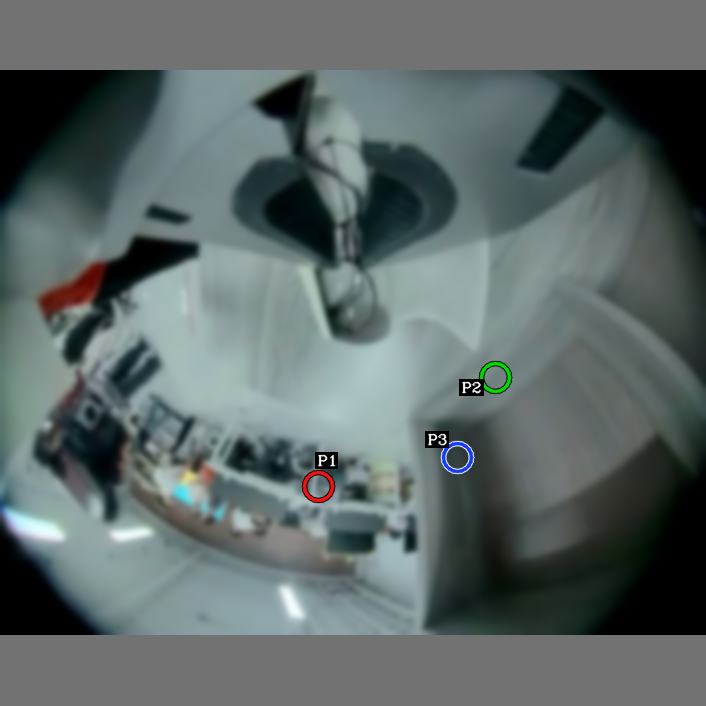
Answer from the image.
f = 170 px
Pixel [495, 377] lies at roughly 7 inches from the camera.
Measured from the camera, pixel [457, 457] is 9 inches away.
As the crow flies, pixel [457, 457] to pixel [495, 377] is 6 inches.
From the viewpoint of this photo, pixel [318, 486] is 79 inches away.
